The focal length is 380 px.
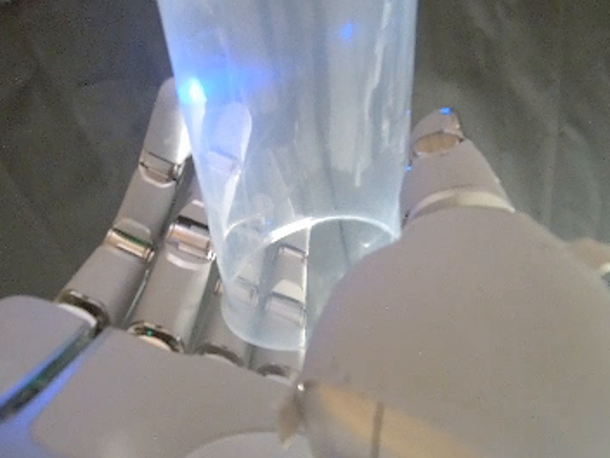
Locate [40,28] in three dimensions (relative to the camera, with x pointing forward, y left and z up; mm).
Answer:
(385, 276, 192)

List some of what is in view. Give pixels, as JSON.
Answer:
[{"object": "measuring cup", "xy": [285, 137]}]

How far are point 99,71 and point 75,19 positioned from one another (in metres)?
0.049

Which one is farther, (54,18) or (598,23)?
(598,23)

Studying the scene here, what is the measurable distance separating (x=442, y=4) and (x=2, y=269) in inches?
25.60

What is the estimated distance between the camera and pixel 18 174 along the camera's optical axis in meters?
0.408

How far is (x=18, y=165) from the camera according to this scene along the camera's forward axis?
40.6cm

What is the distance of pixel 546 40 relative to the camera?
65.2 centimetres

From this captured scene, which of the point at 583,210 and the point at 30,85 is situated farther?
the point at 583,210

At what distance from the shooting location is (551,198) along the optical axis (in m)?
0.751

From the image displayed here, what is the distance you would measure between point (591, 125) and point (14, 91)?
850 millimetres

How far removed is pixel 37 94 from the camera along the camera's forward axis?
0.397m

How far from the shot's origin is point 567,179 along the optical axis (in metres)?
0.751

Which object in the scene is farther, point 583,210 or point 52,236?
point 583,210

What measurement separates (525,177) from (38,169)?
732mm

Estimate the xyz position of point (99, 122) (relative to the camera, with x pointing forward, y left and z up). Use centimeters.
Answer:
(43.0, 24.0, 11.4)

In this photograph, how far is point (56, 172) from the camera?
42.4 cm

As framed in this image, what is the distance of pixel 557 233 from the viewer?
0.781 meters
